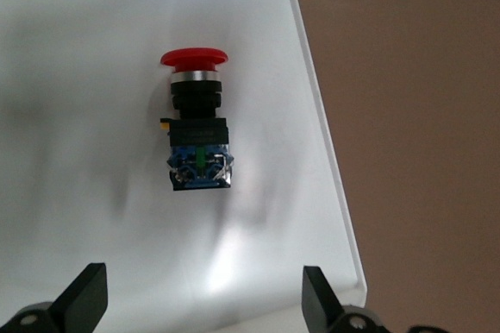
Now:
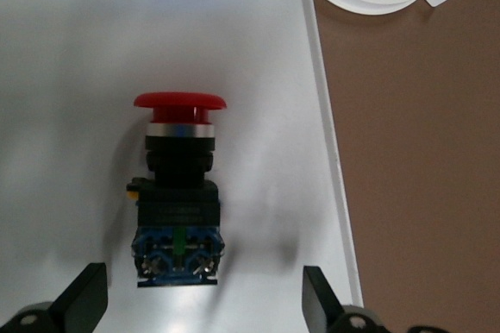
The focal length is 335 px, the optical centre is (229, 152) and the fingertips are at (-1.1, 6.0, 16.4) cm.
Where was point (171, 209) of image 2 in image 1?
[193, 133]
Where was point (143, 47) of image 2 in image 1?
[161, 21]
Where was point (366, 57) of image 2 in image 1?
[358, 20]
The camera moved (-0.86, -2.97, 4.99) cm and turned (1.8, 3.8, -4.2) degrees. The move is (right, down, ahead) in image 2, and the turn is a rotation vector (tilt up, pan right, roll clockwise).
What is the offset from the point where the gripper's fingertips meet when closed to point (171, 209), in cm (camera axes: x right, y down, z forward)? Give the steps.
Same point in image 1: (193, 133)
Lens distortion: small
With the camera's turn undone = (193, 133) rotated by (-1.8, -3.8, 4.2) degrees = (172, 140)
Shift in y = 140 - 209 = -69 px
Pixels from centre = 140 - 152 = -12 px
Depth = (focal length * move down - pixels from centre * move ahead) / shift = (335 * (-2.97) - (-12) * 4.99) / (-69) = (-994.95 - (-59.88)) / (-69) = -935.07 / (-69) = 13.6 cm
Right of the camera = (x - centre x) * depth / focal length = (171 - 229) * 13.6 / 335 = -2.4 cm
Down from the camera = (y - centre y) * depth / focal length = (209 - 152) * 13.6 / 335 = 2.3 cm
From the fingertips = (right, down, depth) - fingertips = (-2.4, 2.3, 13.6) - (-1.1, 6.0, 16.4) = (-1.3, -3.7, -2.8) cm
Would the fingertips close on that exact spot? no
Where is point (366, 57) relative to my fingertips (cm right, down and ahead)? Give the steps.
Same point in image 1: (358, 20)
Lens distortion: small
With the camera's turn undone = (358, 20) rotated by (-1.8, -3.8, 4.2) degrees = (340, 44)
Shift in x = 340 - 366 = -26 px
Pixels from centre = 340 - 229 = 111 px
Depth = (focal length * move right - pixels from centre * move ahead) / shift = (335 * (-0.86) - 111 * 4.99) / (-26) = (-288.1 - 553.89) / (-26) = -841.99 / (-26) = 32.4 cm
Right of the camera: about 13.4 cm
Down from the camera: about -9.3 cm
From the fingertips = (right, down, depth) - fingertips = (13.4, -9.3, 32.4) - (-1.1, 6.0, 16.4) = (14.5, -15.3, 16.0) cm
Would the fingertips close on that exact spot? no
